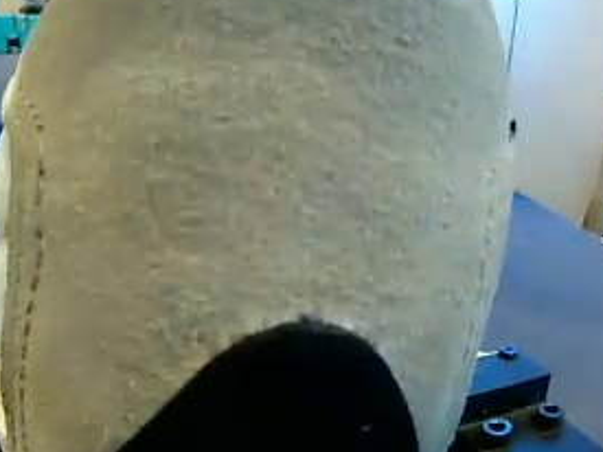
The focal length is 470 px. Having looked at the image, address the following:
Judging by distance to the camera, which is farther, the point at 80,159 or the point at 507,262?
the point at 507,262

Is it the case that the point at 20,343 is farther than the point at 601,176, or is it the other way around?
the point at 601,176

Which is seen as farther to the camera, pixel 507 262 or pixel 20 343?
pixel 507 262

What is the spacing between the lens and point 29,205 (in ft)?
0.18

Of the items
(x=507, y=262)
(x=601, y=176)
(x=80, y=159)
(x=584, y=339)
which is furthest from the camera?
(x=601, y=176)

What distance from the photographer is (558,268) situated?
0.886ft

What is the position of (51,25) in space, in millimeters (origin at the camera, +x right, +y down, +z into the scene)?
(-36, -29, 56)

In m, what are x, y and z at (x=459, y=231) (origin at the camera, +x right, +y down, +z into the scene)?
(0.024, 0.001, 0.068)

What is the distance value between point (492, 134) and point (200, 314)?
51mm

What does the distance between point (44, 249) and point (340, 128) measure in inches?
1.69

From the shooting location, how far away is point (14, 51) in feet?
4.76

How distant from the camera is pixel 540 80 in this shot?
2232 mm

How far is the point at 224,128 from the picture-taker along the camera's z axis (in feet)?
0.18

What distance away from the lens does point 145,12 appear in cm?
5.4

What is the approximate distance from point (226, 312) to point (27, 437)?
0.04 metres

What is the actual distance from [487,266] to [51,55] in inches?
2.96

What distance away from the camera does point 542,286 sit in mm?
244

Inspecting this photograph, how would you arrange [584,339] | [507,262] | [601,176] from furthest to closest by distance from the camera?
[601,176] > [507,262] > [584,339]

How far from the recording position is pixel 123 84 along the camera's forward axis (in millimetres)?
54

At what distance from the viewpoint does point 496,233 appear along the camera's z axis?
0.240 feet

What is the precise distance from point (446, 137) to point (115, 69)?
0.05 metres

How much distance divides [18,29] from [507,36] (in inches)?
91.59

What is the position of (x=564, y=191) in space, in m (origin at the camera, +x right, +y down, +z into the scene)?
(1.613, -0.137, 2.496)
